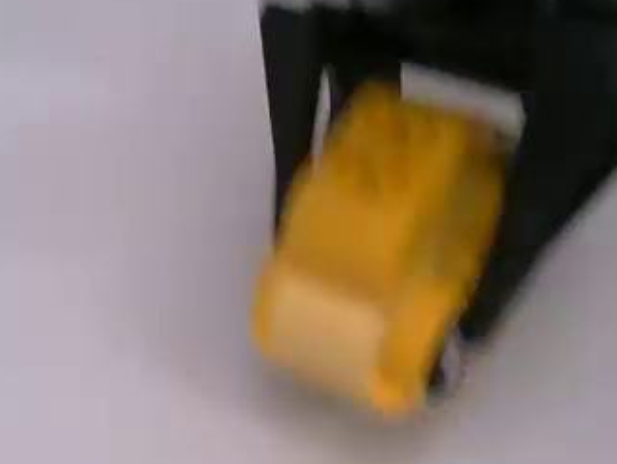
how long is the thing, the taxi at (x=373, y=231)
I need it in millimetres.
81 mm

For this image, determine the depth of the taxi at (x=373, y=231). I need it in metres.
0.185 m

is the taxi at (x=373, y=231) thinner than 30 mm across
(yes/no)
no

